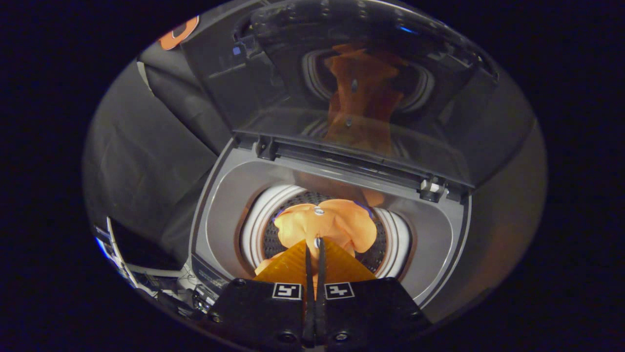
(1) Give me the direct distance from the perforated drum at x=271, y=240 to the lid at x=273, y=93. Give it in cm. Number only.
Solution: 23.1
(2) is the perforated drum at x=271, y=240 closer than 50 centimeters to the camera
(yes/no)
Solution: yes
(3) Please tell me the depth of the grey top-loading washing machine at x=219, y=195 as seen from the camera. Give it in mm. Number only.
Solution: 202
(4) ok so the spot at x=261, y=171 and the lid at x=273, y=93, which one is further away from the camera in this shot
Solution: spot at x=261, y=171
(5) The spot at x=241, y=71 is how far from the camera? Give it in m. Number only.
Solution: 0.106
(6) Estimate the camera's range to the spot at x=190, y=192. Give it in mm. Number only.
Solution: 827
